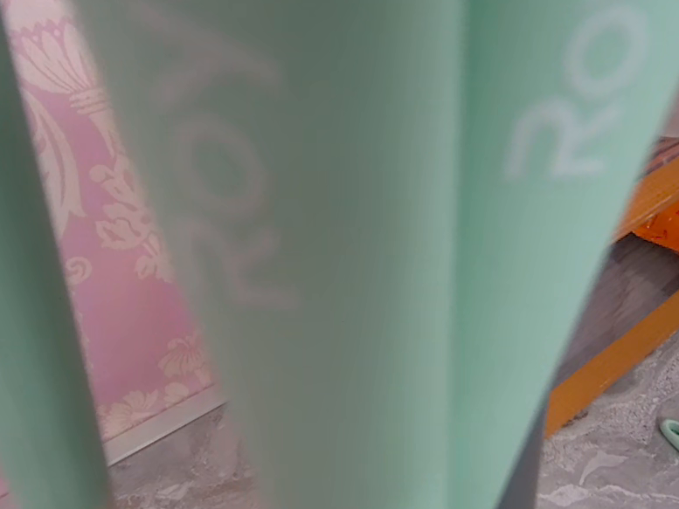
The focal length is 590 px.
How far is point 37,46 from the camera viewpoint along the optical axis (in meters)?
0.32

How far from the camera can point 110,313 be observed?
419 millimetres

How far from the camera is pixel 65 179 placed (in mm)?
359

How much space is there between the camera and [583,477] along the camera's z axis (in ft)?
1.22

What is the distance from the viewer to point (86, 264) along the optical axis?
15.41 inches

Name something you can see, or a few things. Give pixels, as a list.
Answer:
- hanging utensil (301, 86)

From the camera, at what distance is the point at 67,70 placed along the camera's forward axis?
0.33 metres
